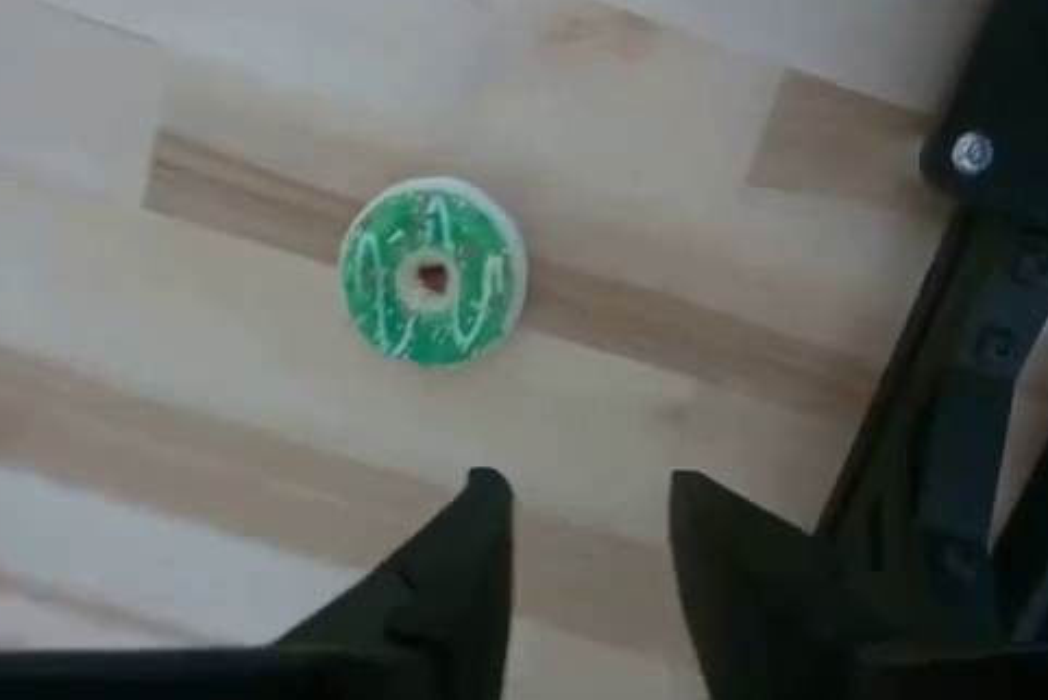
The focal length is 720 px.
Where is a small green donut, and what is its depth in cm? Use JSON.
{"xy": [432, 262], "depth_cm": 18.2}
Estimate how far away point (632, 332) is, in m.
0.197
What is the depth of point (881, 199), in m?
0.189
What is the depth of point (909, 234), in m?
0.191
